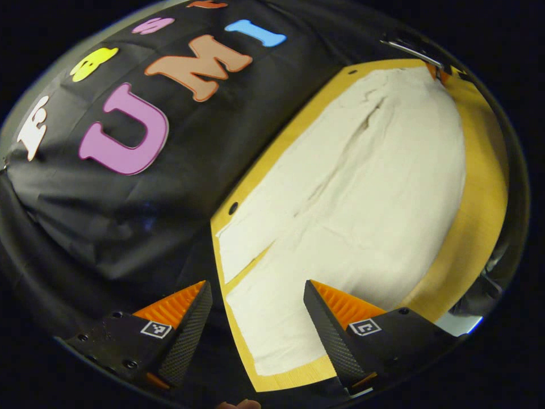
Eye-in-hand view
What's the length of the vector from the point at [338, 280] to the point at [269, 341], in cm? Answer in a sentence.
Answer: I get 15.8 centimeters.
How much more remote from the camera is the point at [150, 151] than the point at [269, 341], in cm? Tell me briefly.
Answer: 26.6 centimeters, approximately.
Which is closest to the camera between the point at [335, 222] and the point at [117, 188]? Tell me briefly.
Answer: Should be the point at [335, 222].
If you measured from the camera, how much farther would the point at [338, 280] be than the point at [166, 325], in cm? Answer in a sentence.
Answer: The point at [338, 280] sits 15.1 centimeters further back.
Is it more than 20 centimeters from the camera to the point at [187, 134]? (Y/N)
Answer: Y
